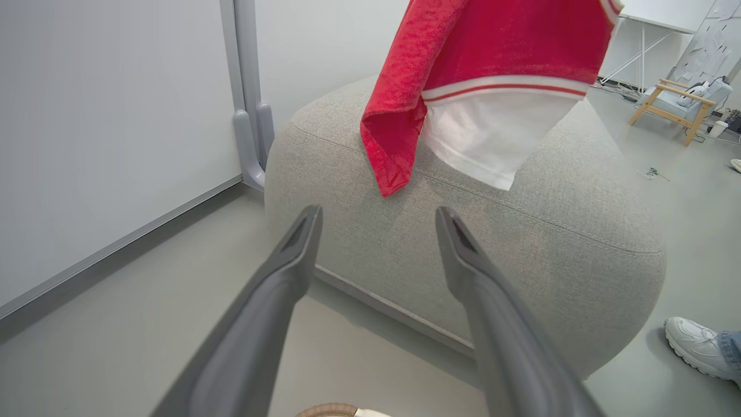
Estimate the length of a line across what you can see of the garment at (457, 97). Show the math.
True size ≈ 18.8 cm
Edge pixels: (371, 97), (582, 97)
Apparent size = 582 - 371 = 211 px
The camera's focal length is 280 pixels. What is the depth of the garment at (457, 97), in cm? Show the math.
Distance = focal length × true size / apparent size = 280 × 18.8 / 211 = 24.9 cm
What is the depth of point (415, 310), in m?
0.416
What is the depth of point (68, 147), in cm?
37.3
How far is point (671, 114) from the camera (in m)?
1.537
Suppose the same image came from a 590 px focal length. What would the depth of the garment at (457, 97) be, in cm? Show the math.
Distance = focal length × true size / apparent size = 590 × 18.8 / 211 = 52.6 cm
